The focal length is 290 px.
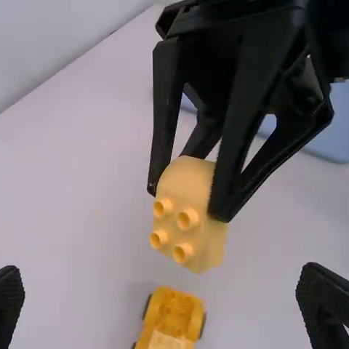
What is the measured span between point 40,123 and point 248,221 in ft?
1.207

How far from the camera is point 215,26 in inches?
4.96

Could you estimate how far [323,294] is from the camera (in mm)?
82

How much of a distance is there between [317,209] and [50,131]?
0.426 metres

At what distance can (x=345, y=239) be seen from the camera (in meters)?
0.381

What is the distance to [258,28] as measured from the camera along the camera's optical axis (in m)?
0.109

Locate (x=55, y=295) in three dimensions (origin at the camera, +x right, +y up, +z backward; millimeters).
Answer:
(-130, -133, -301)

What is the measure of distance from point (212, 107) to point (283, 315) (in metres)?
0.264

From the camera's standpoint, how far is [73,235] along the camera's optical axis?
348mm

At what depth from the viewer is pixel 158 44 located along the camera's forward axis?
14.4 centimetres

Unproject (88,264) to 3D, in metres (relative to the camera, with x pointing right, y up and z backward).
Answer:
(-0.101, -0.106, -0.327)

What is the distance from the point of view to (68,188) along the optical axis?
390mm

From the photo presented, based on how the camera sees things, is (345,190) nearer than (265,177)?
No

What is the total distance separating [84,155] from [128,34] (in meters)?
0.404

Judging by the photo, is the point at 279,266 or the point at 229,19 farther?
the point at 279,266

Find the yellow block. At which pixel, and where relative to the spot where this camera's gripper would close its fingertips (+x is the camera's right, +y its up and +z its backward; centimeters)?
(192,210), offset (1.2, 2.1, -2.2)

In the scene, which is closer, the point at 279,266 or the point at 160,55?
the point at 160,55

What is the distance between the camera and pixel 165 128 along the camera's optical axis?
13.5 centimetres
